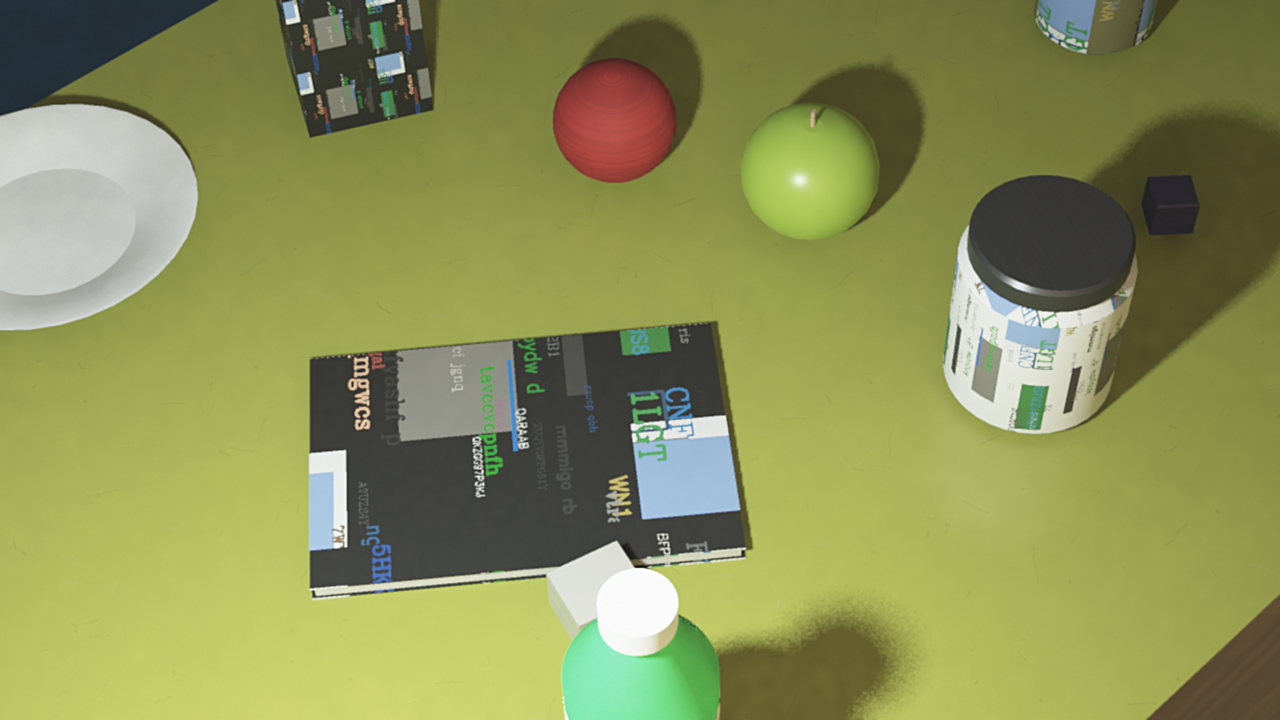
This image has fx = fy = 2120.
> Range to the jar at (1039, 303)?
about 967mm
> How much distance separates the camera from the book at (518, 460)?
about 1029mm
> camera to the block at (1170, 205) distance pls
about 1106mm
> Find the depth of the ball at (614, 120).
about 1107mm
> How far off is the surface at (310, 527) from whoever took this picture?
about 1006mm
